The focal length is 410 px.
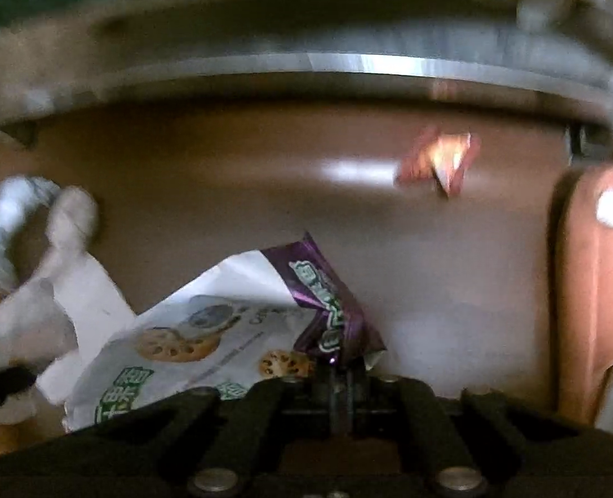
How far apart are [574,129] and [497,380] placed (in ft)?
0.790

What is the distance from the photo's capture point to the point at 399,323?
31.1cm

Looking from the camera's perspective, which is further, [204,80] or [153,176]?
[153,176]

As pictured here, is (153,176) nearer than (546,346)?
No

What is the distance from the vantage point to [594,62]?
0.676 feet

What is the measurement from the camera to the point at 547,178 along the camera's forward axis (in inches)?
12.31

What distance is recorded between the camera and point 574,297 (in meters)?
0.262

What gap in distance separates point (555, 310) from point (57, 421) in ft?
1.563

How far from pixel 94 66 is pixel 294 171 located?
19.1 centimetres

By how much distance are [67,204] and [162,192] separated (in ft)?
0.303

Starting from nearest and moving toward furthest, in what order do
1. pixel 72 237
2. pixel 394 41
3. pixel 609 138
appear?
pixel 394 41 → pixel 609 138 → pixel 72 237

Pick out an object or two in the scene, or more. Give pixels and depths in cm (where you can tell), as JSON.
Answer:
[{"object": "small orange wrapper", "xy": [436, 158], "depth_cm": 32.7}, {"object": "white snack wrapper", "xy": [215, 336]}]

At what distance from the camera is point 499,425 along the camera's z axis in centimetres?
6.8

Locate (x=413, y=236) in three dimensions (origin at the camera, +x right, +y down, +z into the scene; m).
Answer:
(0.085, -0.010, 0.321)

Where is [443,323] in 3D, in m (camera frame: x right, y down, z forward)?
(0.107, 0.058, 0.306)

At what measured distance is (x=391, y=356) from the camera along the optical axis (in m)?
0.308

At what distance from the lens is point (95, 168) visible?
0.373 metres

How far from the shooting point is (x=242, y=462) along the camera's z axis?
6.1 cm
